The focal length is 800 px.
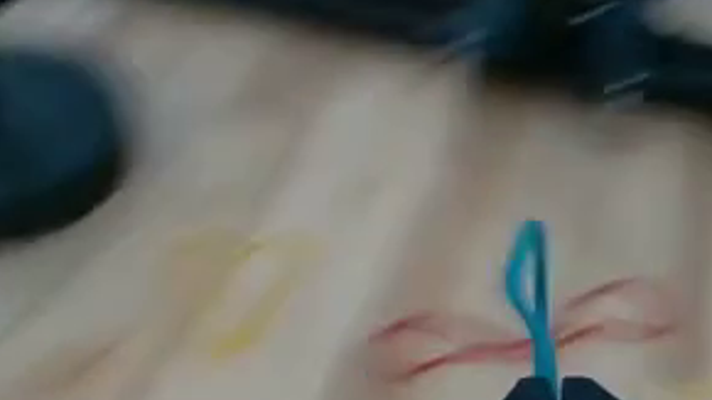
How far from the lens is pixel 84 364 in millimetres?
371

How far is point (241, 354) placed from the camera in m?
0.372

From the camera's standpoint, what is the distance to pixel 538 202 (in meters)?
0.441

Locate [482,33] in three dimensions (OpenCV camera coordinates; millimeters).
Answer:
(84, -109, 526)

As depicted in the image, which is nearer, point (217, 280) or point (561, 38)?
point (217, 280)

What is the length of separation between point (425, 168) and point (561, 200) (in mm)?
80

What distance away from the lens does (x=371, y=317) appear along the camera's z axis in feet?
1.264

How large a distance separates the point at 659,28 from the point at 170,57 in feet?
1.067

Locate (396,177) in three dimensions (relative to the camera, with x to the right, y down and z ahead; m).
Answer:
(0.024, -0.012, 0.460)

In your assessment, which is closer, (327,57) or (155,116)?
(155,116)

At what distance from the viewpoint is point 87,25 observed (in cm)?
57.7

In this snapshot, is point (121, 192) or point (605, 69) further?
point (605, 69)

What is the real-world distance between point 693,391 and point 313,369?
0.177m

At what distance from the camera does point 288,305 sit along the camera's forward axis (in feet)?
1.287

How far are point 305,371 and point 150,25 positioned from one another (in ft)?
1.016

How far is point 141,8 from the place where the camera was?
0.593 metres

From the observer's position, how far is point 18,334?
386 mm
